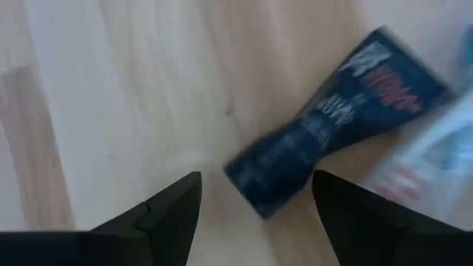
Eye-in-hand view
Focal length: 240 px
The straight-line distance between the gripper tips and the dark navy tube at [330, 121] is 4 centimeters.
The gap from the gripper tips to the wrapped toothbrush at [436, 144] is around 8 centimeters.
